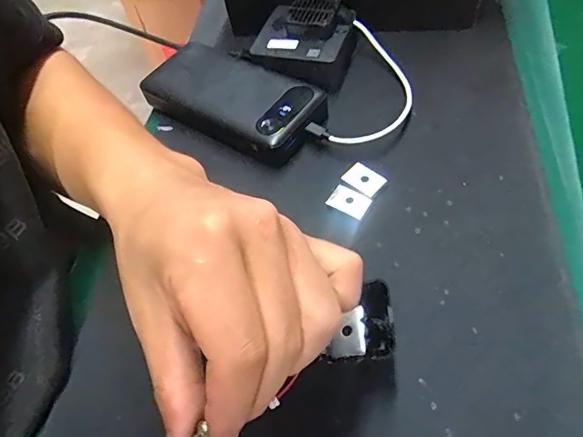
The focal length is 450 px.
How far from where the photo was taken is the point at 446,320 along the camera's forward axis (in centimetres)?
26.3

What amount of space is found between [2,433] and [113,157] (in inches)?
6.59

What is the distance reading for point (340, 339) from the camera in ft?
0.804

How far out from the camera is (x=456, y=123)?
1.154 ft

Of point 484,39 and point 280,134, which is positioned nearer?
point 280,134

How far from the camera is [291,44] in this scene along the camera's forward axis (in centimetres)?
37.9

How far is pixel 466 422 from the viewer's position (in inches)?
9.02

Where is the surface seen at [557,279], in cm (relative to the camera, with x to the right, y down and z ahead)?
(15.9, 3.7, 26.6)

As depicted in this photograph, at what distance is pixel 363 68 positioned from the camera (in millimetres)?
397

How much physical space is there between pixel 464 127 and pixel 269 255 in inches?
9.82

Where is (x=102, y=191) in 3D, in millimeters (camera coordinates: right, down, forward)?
(-91, -13, 215)

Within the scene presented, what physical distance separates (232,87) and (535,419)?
1.014ft

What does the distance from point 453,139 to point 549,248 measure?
111mm

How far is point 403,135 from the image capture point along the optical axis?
1.162 feet

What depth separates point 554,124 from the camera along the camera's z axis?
34.0 cm

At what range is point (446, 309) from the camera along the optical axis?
266mm

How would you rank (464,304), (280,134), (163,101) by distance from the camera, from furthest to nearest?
(163,101), (280,134), (464,304)

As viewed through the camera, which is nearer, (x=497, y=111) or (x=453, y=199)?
(x=453, y=199)

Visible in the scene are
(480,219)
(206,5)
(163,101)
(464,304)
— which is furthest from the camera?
(206,5)

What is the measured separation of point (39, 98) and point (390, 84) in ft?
0.868

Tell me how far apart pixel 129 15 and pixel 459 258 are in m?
1.070

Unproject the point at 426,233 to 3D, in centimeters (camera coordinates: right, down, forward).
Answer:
(9.0, 1.0, 29.8)

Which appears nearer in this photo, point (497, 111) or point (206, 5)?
point (497, 111)
